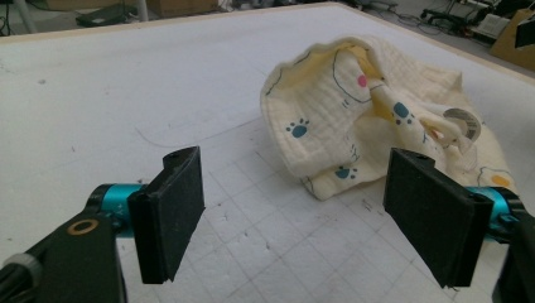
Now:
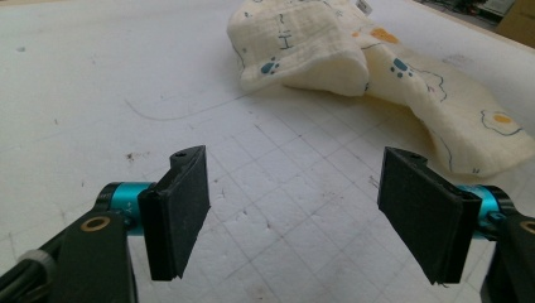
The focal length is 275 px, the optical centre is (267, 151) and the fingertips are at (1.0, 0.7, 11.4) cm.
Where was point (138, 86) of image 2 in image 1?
[147, 115]
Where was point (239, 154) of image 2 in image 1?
[240, 179]
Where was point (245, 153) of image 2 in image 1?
[246, 178]
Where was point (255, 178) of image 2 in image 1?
[255, 202]
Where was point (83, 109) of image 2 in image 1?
[98, 137]
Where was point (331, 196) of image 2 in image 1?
[326, 218]
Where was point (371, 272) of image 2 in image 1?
[363, 290]
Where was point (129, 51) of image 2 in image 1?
[139, 82]
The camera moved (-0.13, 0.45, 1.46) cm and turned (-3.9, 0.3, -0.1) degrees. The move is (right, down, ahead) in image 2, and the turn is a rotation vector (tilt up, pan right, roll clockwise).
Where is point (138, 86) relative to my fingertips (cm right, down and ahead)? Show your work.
Match in image 1: (147, 115)
Lens distortion: small
Corrected for the turn = (147, 115) rotated by (3.9, -0.3, 0.1) degrees = (144, 95)
Parallax in y = 95 − 86 = 9 px, too small to triangulate
Depth by eye ≈ 20.6 cm
Right of the camera = (x − centre x) × depth ÷ focal length = (138 − 267) × 20.6 ÷ 275 = -9.7 cm
Down from the camera = (y − centre y) × depth ÷ focal length = (86 − 151) × 20.6 ÷ 275 = -4.9 cm
Offset = (right, down, depth) − fingertips = (-9.7, -4.9, 20.6) − (1.0, 0.7, 11.4) = (-10.7, -5.6, 9.2) cm
Between the fingers? no
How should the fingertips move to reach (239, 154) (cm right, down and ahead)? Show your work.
Match in image 1: (240, 179)
Lens distortion: small
Corrected for the turn = (240, 179) rotated by (3.9, -0.3, 0.1) degrees = (239, 160)
Parallax in y = 160 − 154 = 6 px, too small to triangulate
Depth by eye ≈ 17.2 cm
Right of the camera = (x − centre x) × depth ÷ focal length = (239 − 267) × 17.2 ÷ 275 = -1.8 cm
Down from the camera = (y − centre y) × depth ÷ focal length = (154 − 151) × 17.2 ÷ 275 = 0.2 cm
Offset = (right, down, depth) − fingertips = (-1.8, 0.2, 17.2) − (1.0, 0.7, 11.4) = (-2.8, -0.5, 5.8) cm
Between the fingers? no
